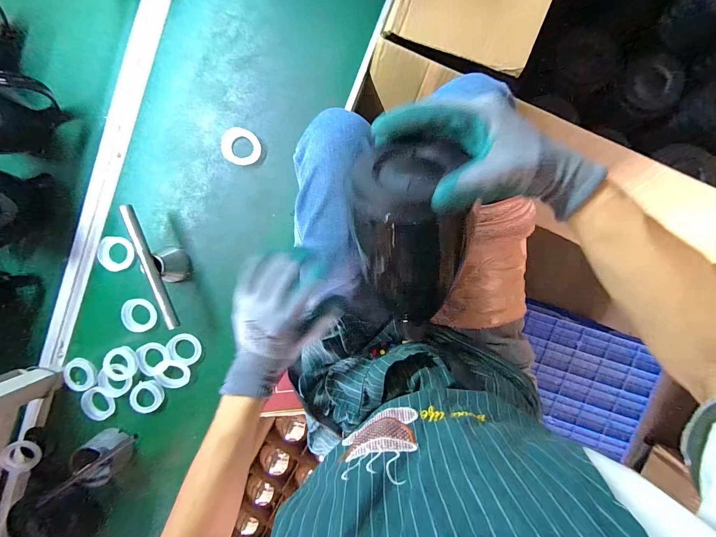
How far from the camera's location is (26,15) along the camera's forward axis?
0.53 metres

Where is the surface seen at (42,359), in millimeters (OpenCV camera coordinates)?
(-582, 169, 582)

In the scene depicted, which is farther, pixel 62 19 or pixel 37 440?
pixel 37 440

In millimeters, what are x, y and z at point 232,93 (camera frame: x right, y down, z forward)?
(-204, -283, 521)

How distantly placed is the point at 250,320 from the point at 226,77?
411 mm

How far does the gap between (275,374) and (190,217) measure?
32.5 centimetres

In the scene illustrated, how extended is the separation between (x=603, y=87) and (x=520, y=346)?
54.6 centimetres

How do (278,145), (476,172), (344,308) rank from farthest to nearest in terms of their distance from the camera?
1. (278,145)
2. (344,308)
3. (476,172)

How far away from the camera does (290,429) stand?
84.3 centimetres

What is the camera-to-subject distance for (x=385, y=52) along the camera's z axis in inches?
18.61

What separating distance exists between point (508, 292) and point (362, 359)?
0.22 m

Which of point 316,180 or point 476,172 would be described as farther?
point 316,180

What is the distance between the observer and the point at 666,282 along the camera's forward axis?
0.848 ft

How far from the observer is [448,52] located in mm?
474

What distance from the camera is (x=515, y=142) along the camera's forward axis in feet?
0.88

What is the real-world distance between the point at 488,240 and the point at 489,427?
205 mm

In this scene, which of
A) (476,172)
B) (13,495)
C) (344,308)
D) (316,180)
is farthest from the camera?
(13,495)

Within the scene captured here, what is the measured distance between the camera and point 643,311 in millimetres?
282

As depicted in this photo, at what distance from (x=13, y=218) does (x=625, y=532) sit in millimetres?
869

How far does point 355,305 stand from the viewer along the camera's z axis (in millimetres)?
451

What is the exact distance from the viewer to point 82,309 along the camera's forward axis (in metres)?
0.57

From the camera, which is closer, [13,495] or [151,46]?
[151,46]

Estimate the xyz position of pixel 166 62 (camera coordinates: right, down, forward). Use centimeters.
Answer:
(-31.6, -33.9, 53.0)
